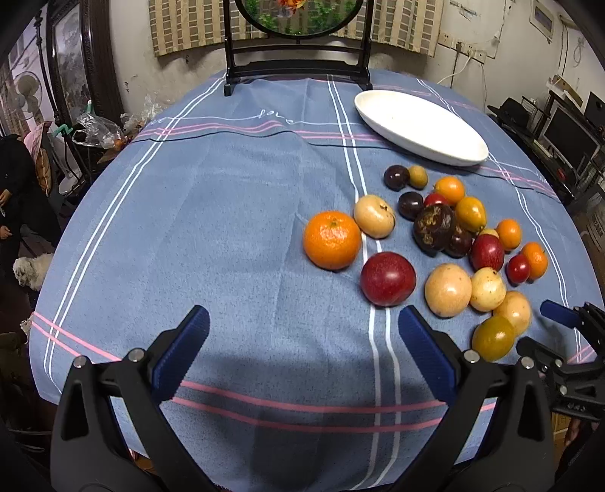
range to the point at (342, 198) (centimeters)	22.5
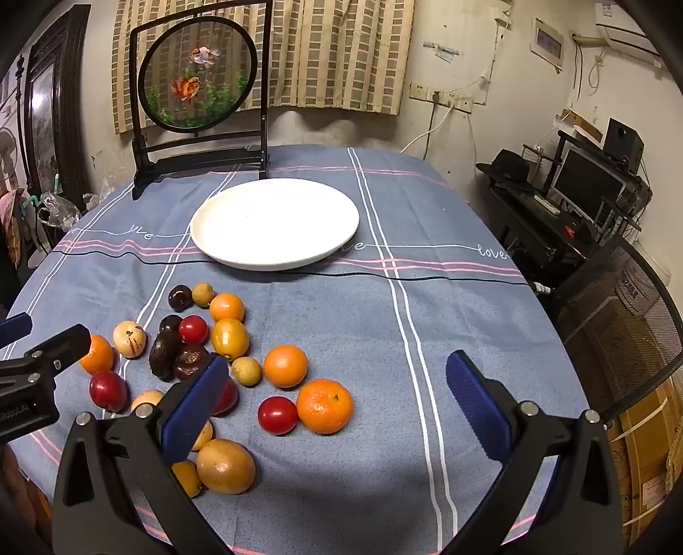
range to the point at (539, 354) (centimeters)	24.2
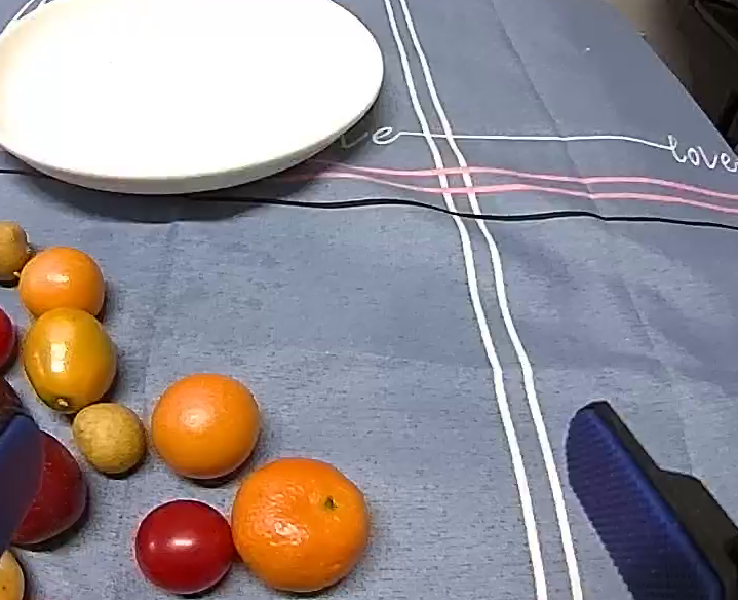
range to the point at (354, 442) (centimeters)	23.8
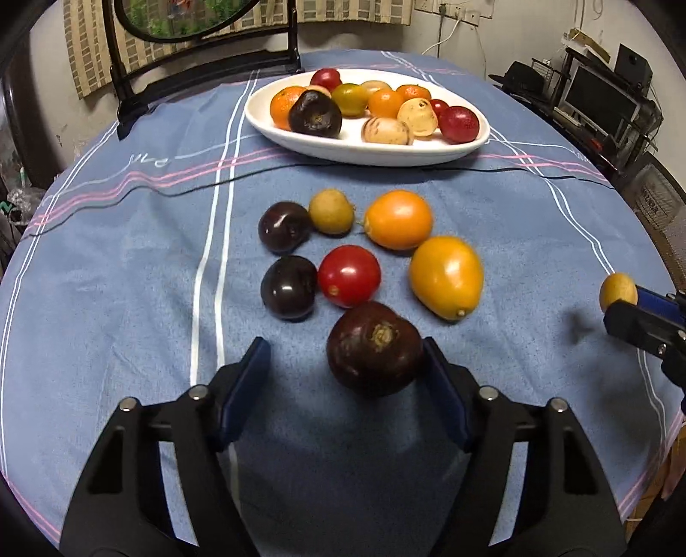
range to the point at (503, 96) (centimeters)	36.3
